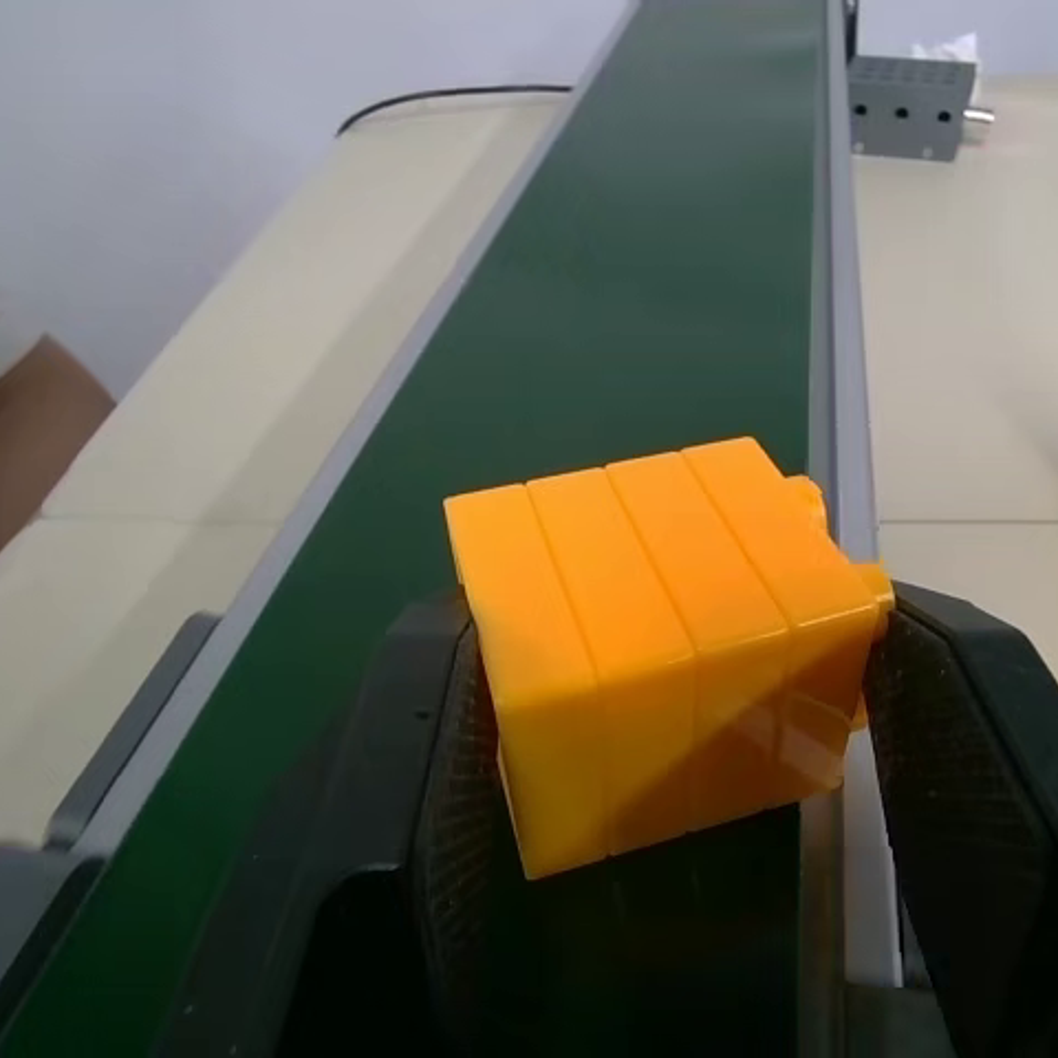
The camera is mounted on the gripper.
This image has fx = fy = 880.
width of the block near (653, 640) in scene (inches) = 1.7
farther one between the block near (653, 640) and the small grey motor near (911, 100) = small grey motor
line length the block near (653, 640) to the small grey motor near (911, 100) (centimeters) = 41.3
